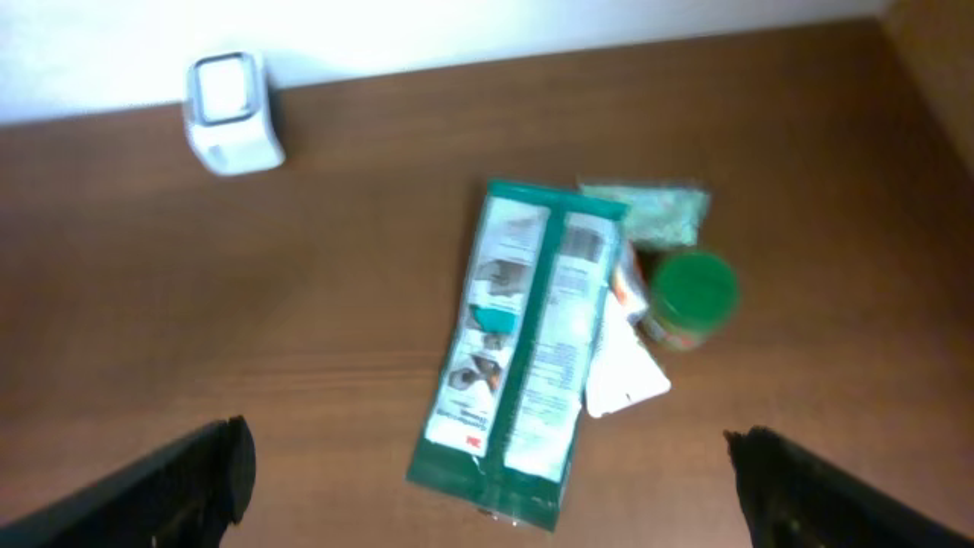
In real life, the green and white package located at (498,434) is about 29.8 centimeters long.
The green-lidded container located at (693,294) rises 8.5 centimeters from the table.
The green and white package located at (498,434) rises 6.8 centimeters from the table.
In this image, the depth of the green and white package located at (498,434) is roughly 44.1 centimeters.
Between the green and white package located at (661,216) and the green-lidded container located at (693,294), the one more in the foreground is the green-lidded container.
